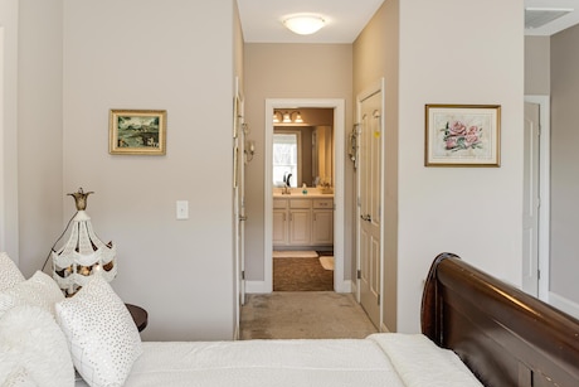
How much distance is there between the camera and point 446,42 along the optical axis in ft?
9.65

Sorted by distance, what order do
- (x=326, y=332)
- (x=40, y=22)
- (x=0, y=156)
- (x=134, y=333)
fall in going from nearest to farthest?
(x=134, y=333) < (x=0, y=156) < (x=40, y=22) < (x=326, y=332)

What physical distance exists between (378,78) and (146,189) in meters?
2.03

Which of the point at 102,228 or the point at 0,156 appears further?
the point at 102,228

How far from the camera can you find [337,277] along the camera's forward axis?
463cm

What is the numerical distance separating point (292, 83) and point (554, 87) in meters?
2.52

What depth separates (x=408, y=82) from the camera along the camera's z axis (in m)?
2.93

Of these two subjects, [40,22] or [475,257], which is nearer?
[40,22]

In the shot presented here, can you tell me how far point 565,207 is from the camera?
13.1 feet

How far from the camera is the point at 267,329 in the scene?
3.63 metres

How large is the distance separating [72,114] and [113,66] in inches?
16.6

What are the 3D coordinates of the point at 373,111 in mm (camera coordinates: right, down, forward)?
(727, -718, 3693)

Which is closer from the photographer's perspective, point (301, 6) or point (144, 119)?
point (144, 119)

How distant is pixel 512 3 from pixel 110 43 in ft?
9.11

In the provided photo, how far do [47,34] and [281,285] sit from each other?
3464 millimetres

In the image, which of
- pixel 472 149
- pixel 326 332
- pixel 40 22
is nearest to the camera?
pixel 40 22

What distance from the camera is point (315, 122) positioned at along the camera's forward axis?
7155mm

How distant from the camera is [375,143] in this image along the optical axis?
363 centimetres

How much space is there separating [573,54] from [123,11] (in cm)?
383

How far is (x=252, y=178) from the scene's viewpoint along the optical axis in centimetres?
454

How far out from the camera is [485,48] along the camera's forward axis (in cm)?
296

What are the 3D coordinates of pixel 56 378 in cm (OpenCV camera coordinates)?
(-65, 52, 117)

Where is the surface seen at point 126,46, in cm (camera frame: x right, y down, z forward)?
(-109, -99, 274)
